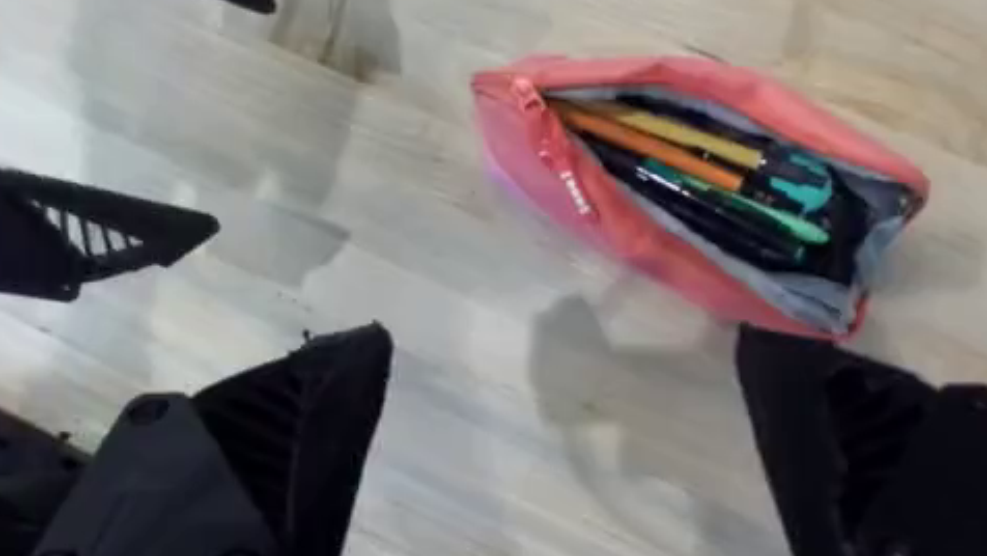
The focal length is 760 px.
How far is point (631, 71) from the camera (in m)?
0.346
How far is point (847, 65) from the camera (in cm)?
41.5
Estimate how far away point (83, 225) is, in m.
0.301
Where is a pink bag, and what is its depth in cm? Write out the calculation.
Pixel: (703, 196)
Endpoints: (501, 68), (876, 267)
Size in pixels = sqrt((876 - 501)^2 + (267 - 68)^2) = 425 px
True size ≈ 20.8 cm
Depth = focal length * true size / size in pixels = 760 * 20.8 / 425 = 37.2 cm
